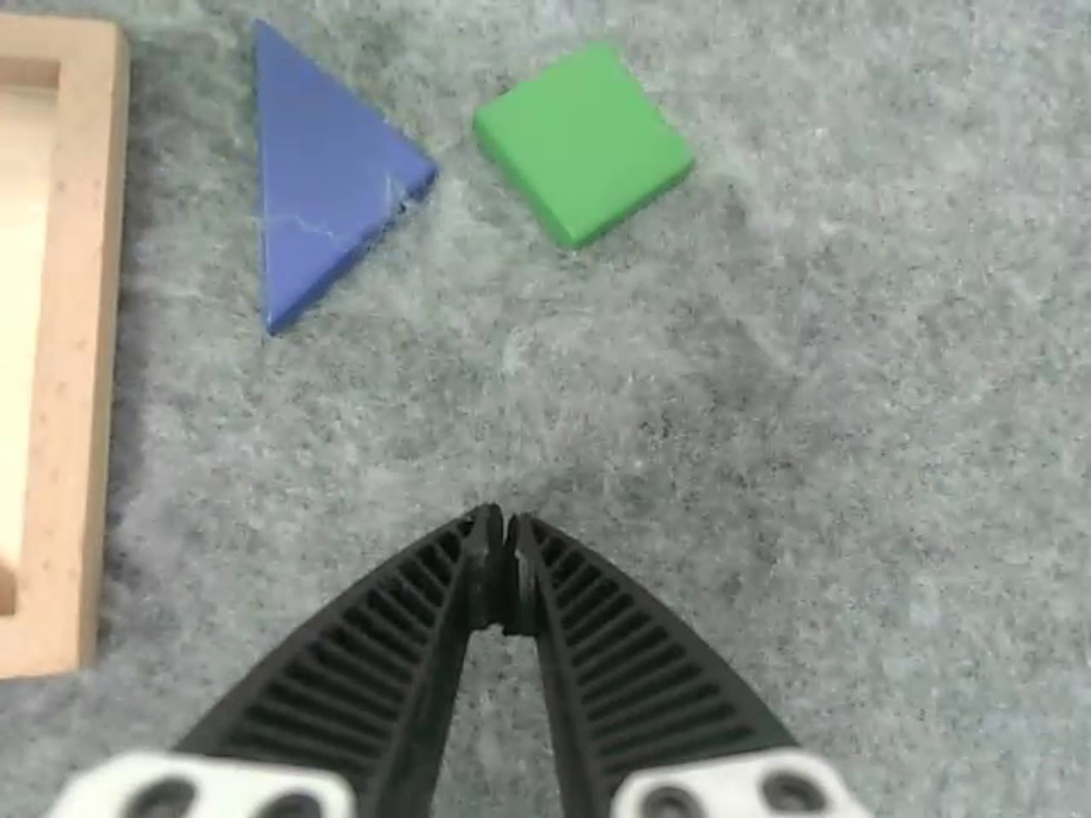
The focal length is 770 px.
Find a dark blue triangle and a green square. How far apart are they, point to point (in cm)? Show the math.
Dark blue triangle: pixel (324, 171), depth ≈ 16.0 cm
Green square: pixel (585, 142), depth ≈ 17.3 cm
Offset in the image plane ≈ 5.6 cm
Depth offset = 17.3 - 16.0 = 1.3 cm
Straight-line distance = √(offset in the image plane² + depth offset²) = √(5.6² + 1.3²) = 5.7 cm
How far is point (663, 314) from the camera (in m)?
0.175
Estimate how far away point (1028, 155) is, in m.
0.206
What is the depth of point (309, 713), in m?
0.087
